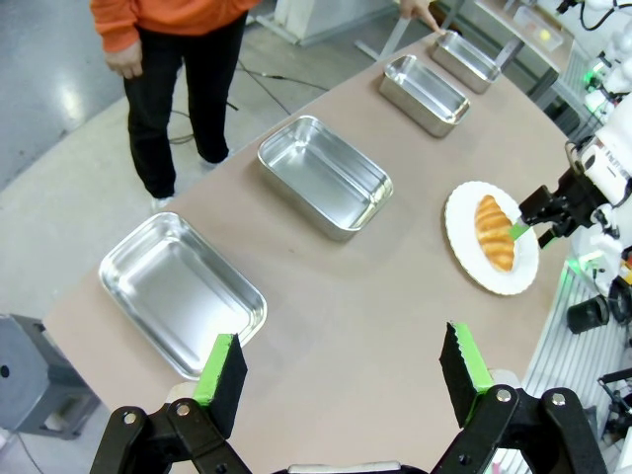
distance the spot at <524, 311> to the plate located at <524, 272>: 7.3 cm
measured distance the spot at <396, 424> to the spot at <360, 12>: 261.7 cm
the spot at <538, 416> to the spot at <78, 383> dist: 108.0 cm
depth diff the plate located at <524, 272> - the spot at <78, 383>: -21.5 cm
